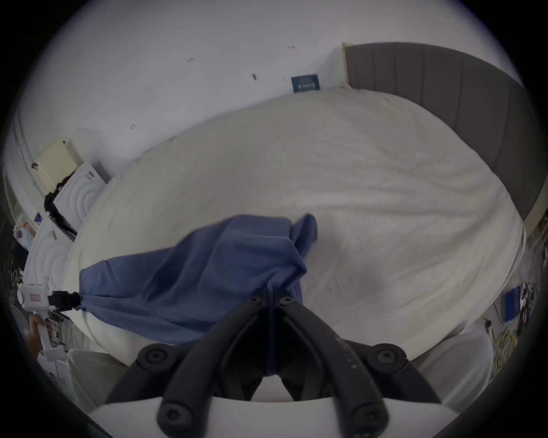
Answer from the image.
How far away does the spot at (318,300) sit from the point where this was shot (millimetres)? Roughly 150 millimetres
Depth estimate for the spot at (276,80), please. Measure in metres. Roughly 0.781 metres
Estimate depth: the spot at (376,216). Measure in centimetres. Roughly 18.4 centimetres
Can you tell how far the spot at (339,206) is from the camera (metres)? Roughly 0.208 metres
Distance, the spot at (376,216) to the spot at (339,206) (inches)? Roughly 2.0 inches
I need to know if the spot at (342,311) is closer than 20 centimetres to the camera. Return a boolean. True
